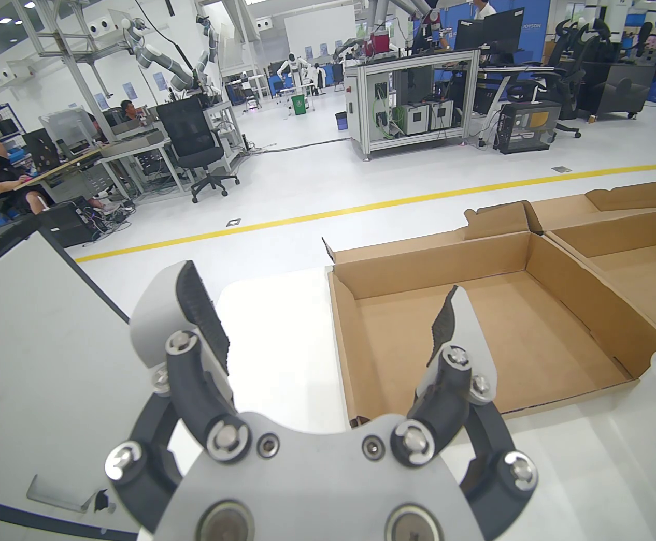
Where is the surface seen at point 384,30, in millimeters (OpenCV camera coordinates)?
(570, -2423, 2405)

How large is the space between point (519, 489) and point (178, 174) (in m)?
4.154

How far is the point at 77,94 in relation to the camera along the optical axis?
318.9 centimetres

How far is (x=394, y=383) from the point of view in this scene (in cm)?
29.1

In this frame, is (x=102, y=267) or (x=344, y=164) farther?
(x=344, y=164)

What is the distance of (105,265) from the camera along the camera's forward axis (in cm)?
207.3

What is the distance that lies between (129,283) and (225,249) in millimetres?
772

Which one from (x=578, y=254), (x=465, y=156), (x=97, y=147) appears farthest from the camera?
(x=97, y=147)

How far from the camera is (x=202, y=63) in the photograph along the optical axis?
11.301 ft

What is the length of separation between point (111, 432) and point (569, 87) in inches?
178.68

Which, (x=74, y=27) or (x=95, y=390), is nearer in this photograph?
(x=95, y=390)

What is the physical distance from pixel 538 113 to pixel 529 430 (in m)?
3.325

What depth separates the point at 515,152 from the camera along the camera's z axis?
8.321 ft

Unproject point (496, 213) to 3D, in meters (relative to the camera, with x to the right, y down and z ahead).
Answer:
(0.313, -0.107, 0.463)

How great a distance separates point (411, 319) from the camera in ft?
1.188

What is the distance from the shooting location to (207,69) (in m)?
3.619

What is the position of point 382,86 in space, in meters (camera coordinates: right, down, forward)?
(0.580, -1.951, 2.597)

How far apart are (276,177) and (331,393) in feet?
9.875

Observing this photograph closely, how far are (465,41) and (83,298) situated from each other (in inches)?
150.34

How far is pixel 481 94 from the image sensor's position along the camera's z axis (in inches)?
103.97

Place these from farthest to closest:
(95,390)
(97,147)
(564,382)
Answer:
(97,147)
(95,390)
(564,382)

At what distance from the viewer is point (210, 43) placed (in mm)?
3422

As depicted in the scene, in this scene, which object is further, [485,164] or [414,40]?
[414,40]
